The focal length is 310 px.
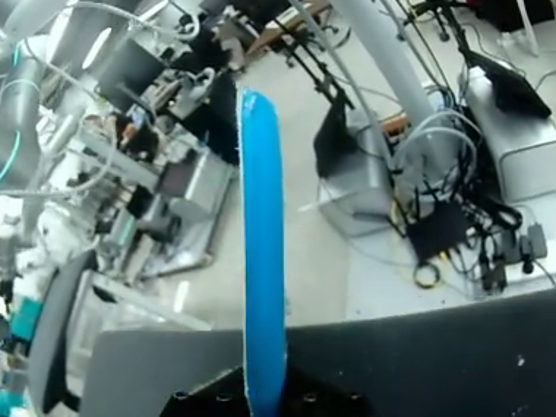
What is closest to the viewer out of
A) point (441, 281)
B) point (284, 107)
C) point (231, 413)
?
point (231, 413)

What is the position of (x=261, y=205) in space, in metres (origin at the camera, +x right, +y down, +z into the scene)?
(-0.004, -0.001, 0.079)

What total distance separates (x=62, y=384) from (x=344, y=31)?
313.7 centimetres

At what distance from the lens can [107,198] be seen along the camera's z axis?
3491 mm

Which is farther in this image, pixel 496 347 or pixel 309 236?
pixel 309 236

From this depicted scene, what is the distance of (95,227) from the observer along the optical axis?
122.15 inches

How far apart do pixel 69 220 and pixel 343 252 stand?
3624 mm

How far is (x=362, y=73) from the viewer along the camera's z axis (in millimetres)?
1905

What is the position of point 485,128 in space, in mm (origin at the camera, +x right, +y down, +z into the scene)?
(573, -248, 705)

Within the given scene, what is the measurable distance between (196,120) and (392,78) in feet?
5.060

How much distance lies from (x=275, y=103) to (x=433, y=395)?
2560 mm

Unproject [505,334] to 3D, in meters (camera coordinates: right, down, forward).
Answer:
(0.131, 0.064, 0.129)

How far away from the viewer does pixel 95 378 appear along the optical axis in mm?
437

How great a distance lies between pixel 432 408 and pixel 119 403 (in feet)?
1.372

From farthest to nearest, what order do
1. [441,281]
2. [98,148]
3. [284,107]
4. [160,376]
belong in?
[284,107] > [98,148] > [441,281] > [160,376]

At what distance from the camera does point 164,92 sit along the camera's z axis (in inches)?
79.41

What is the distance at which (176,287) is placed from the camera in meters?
1.917

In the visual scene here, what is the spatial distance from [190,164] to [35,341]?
5.129 feet

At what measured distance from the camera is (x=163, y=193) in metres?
1.819

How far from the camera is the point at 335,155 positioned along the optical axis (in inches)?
38.65

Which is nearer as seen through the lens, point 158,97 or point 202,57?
point 158,97

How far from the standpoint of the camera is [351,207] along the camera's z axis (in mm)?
936
